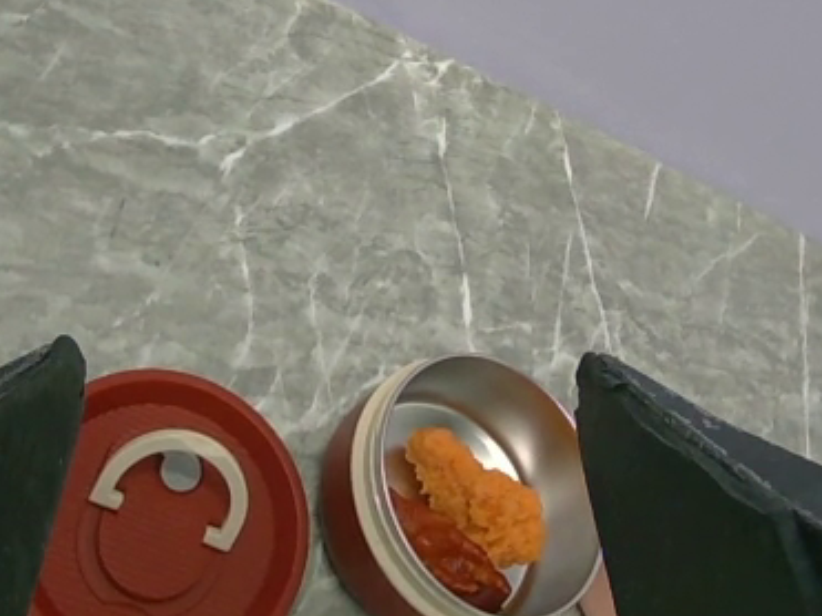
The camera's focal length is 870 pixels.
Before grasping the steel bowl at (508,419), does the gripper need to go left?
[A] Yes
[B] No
B
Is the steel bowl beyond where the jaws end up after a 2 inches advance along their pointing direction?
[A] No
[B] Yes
B
